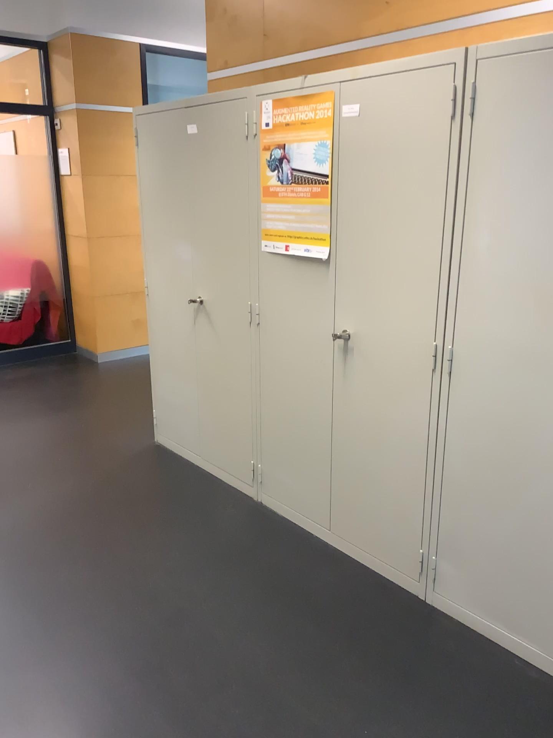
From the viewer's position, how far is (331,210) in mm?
2314

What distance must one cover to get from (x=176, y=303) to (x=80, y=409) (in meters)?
1.43

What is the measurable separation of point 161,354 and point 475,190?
85.3 inches

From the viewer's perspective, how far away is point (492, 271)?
186cm

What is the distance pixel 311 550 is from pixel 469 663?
0.82 m

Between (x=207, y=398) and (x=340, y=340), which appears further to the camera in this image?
(x=207, y=398)

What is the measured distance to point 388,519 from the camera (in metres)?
2.39

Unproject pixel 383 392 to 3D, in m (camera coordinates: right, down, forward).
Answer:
(0.40, 0.12, 2.30)

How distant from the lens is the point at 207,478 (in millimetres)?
3268

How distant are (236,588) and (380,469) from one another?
2.38 ft

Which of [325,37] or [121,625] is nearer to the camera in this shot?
[121,625]

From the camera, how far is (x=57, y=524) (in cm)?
284

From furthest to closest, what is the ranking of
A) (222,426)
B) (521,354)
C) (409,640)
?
(222,426) > (409,640) > (521,354)

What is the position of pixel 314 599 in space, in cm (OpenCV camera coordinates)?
(15, 90, 232)

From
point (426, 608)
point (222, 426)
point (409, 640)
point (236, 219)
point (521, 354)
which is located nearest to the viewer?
point (521, 354)

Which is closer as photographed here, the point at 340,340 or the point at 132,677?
the point at 132,677

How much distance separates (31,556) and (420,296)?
1.92m

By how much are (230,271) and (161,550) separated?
4.23ft

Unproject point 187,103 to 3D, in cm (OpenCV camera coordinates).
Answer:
(-41, -121, 288)

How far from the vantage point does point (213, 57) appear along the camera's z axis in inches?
139

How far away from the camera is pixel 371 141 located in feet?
6.93

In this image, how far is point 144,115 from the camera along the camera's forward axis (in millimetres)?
3160

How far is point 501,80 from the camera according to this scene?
1729mm
